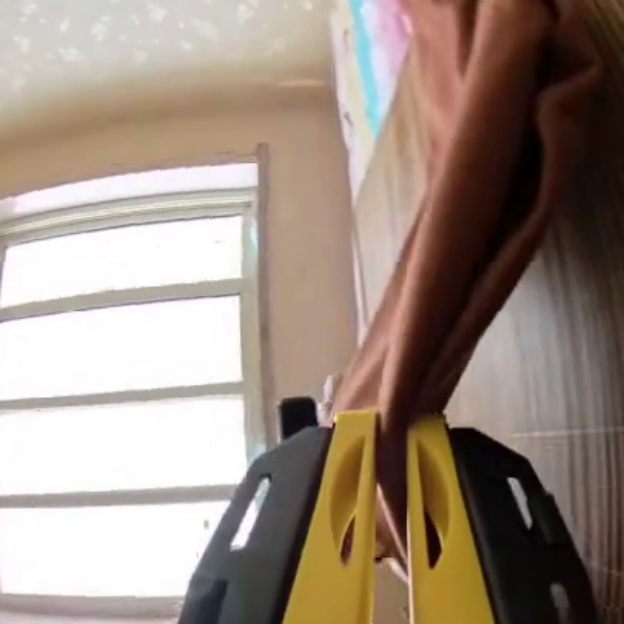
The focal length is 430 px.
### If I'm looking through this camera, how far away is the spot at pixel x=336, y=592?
2.4 in.

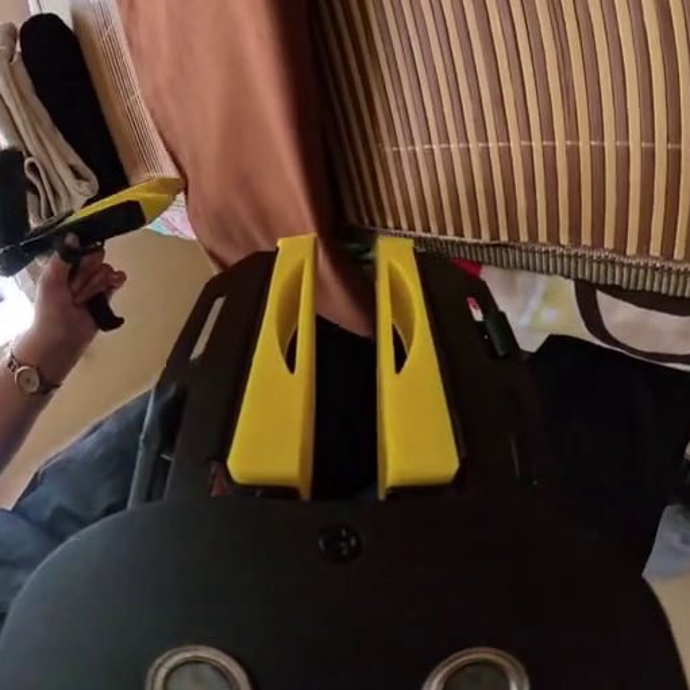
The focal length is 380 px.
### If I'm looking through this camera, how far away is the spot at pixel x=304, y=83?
6.7 in.

